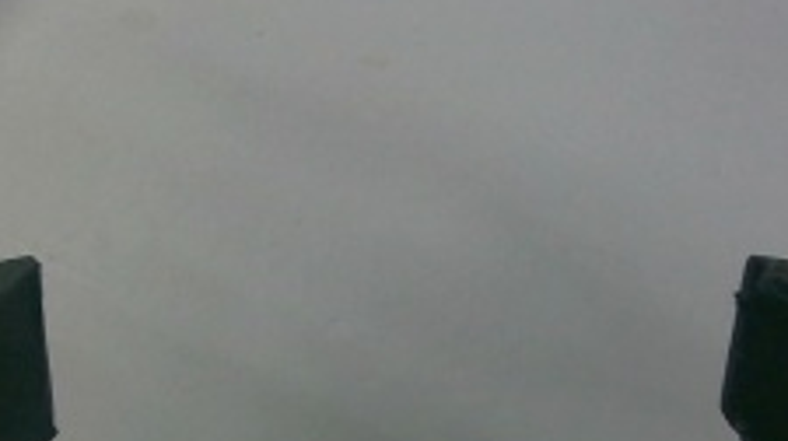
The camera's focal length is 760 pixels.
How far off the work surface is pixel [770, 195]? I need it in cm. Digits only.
0.0
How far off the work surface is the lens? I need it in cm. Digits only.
14.8
